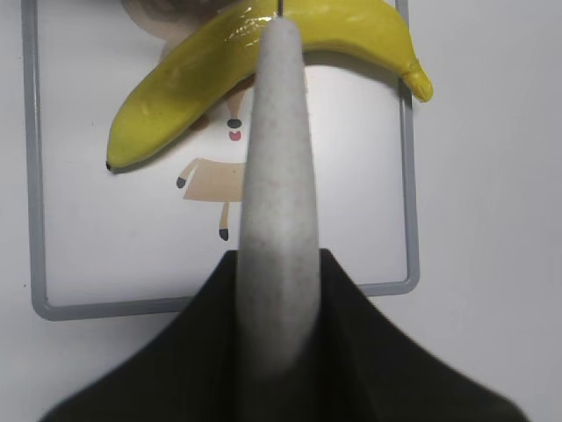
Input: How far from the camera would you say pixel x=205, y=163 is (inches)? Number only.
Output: 9.8
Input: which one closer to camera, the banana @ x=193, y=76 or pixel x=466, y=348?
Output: banana @ x=193, y=76
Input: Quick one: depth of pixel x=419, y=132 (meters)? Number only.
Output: 0.266
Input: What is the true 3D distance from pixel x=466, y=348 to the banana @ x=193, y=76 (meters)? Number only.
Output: 0.228
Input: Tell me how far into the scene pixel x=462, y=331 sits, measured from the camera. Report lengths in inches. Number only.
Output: 10.6
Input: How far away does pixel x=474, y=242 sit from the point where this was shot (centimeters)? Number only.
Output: 27.0
